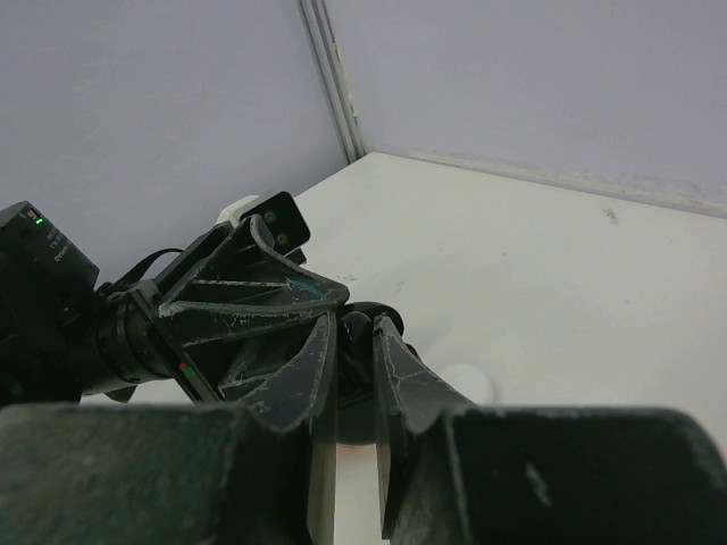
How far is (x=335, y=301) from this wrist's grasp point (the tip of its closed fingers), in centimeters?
2.5

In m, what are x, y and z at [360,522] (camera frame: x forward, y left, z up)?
(0.290, 0.002, -0.164)

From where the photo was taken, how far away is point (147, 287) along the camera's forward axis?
0.640 ft

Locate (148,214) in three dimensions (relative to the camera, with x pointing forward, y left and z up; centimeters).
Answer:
(66.0, 32.2, 9.0)

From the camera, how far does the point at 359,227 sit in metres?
0.60

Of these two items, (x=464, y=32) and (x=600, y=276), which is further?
(x=464, y=32)

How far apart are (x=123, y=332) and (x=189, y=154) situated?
504mm

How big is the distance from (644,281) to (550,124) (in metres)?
0.22

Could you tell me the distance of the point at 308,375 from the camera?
0.305ft

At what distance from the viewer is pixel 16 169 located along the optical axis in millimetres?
549

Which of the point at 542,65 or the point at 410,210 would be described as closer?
the point at 542,65

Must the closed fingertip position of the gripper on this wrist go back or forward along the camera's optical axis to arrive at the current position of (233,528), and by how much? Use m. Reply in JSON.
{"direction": "back", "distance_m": 0.113}

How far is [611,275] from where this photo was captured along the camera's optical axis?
1.330 ft

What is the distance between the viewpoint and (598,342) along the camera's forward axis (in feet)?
1.15

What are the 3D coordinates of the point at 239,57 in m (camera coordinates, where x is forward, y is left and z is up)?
(0.664, 0.187, 0.327)

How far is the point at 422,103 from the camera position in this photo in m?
0.65

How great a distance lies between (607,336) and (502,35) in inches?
13.69

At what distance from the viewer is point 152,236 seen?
0.68 m

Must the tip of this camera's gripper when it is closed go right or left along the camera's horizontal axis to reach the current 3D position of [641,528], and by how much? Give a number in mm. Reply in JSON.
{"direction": "right", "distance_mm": 21}

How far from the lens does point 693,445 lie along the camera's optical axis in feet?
0.11

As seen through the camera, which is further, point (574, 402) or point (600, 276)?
point (600, 276)

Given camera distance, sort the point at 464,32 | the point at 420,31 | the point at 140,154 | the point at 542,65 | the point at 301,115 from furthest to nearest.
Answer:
the point at 301,115 → the point at 140,154 → the point at 420,31 → the point at 464,32 → the point at 542,65

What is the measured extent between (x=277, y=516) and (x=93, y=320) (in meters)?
0.24

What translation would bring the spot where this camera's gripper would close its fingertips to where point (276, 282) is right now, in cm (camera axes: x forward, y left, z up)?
(5.6, 3.8, 1.3)

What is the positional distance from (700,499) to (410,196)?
61.4 centimetres

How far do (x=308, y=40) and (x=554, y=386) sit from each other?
649mm

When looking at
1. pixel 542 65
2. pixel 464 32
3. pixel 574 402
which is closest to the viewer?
pixel 574 402
